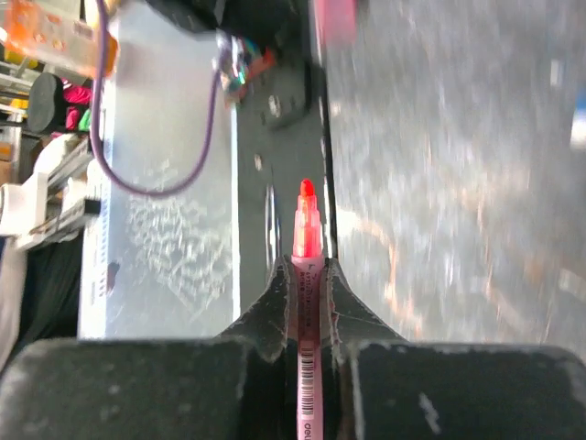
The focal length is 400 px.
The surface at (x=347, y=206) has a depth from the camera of 0.302 m.
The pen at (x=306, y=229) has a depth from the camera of 0.137 m.
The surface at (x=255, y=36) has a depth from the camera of 0.347 m.
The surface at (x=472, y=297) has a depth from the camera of 0.225 m.
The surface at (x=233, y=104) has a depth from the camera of 0.420 m.
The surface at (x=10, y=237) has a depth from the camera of 0.888 m.
